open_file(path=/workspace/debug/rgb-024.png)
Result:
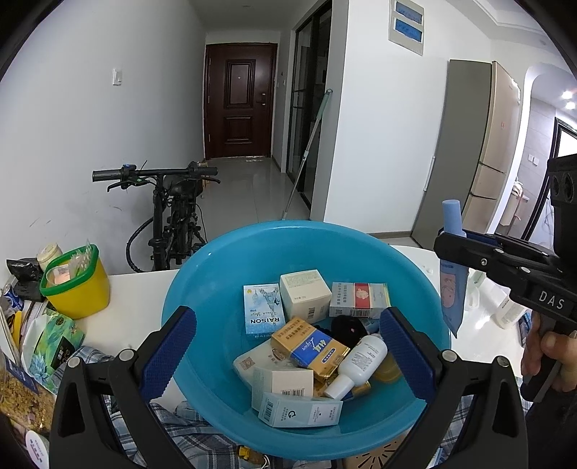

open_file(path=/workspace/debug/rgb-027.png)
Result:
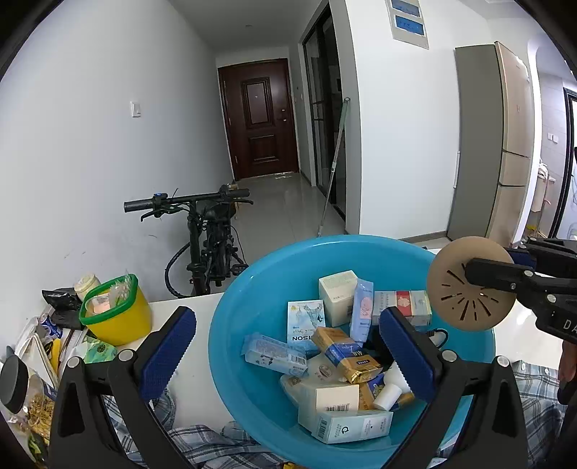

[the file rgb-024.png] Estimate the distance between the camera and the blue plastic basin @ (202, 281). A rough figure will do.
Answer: about 28 centimeters
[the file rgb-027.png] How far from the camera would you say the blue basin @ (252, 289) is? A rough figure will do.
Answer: about 31 centimeters
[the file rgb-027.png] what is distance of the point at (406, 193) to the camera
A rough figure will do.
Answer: about 145 centimeters
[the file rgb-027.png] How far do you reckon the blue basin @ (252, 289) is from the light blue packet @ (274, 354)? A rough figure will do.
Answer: about 10 centimeters
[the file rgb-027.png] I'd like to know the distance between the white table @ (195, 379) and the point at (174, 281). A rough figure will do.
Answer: about 107 centimeters
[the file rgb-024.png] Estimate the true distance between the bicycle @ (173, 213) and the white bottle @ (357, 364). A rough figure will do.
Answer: about 114 centimeters
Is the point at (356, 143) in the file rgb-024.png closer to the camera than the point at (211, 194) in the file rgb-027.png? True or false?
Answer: false
